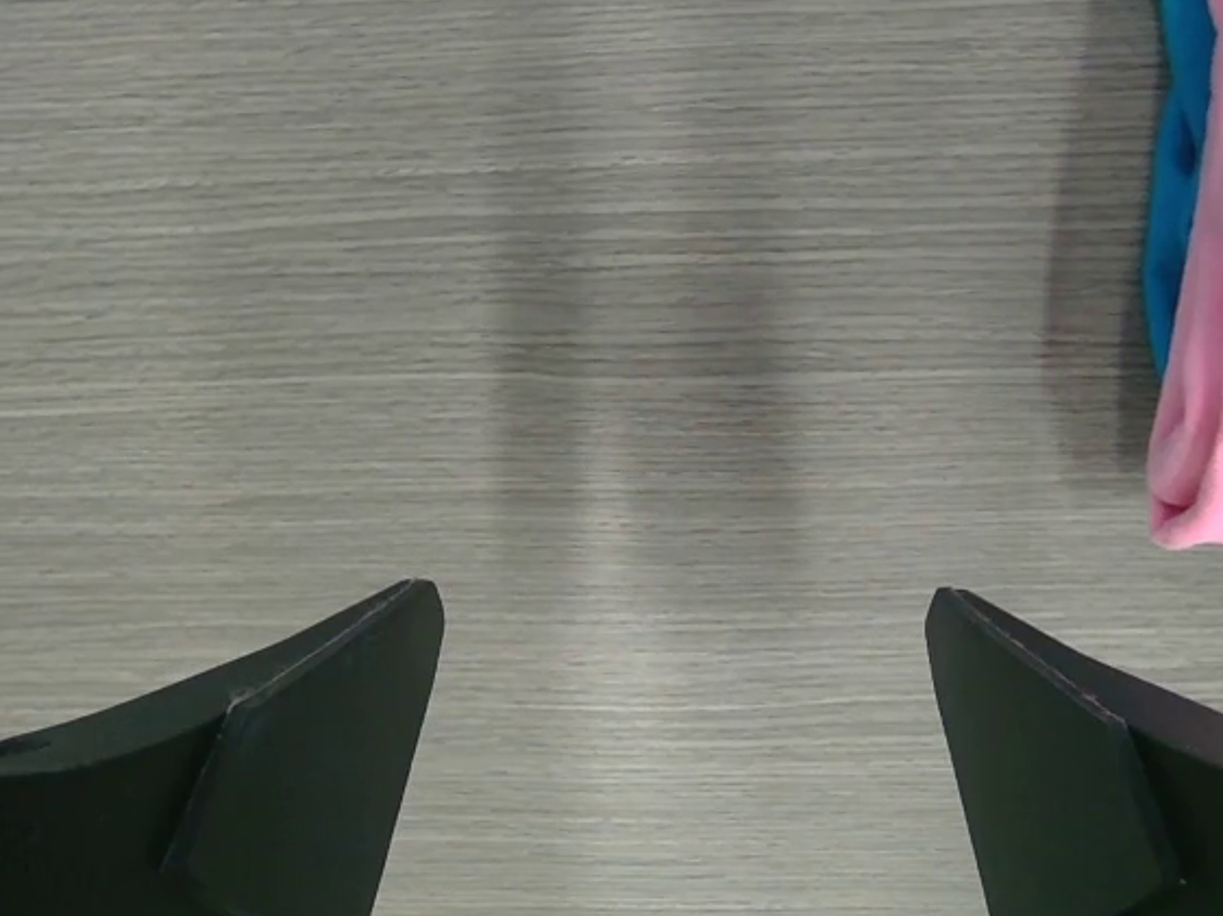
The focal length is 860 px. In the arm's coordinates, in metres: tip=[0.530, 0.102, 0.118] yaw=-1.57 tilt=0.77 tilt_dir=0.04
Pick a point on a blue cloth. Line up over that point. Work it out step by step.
Blue cloth: at (1180, 181)
Where the gripper would land: (694, 532)
Gap right in the picture ~ 0.123 m
Gap up in the picture ~ 0.094 m
Picture right, in the arm's axes = (cos(yaw), sin(yaw)) = (cos(-1.57), sin(-1.57)) = (0.001, -1.000)
Picture up, in the arm's axes = (-sin(yaw), cos(yaw)) = (1.000, 0.001)
Move = gap right * picture right + gap up * picture up = 0.123 * (0.001, -1.000) + 0.094 * (1.000, 0.001) = (0.094, -0.123) m
Goal = tip + move = (0.530, 0.102) + (0.094, -0.123) = (0.624, -0.021) m
Length of the move = sqrt(0.094**2 + (-0.123)**2) = 0.155 m
Lined up to begin with (within 0.02 m)? 0.155 >= 0.02, so no
